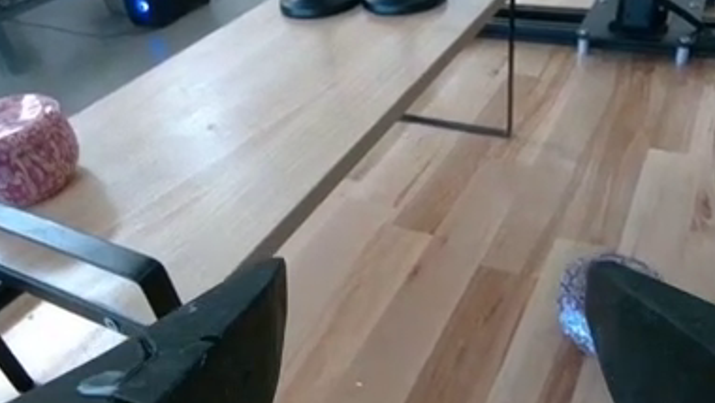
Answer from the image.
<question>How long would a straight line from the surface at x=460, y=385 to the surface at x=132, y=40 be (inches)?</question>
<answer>Estimated: 125.3 inches.</answer>
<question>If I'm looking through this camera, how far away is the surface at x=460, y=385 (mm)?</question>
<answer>The camera is 368 millimeters from the surface at x=460, y=385.</answer>
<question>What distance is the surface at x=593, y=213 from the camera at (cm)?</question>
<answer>Estimated at 47.9 centimeters.</answer>
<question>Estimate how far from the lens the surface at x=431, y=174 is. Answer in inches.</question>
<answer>Estimated at 21.7 inches.</answer>
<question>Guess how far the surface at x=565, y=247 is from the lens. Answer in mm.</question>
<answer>Roughly 451 millimeters from the viewpoint.</answer>
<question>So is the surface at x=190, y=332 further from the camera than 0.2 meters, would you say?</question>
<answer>no</answer>
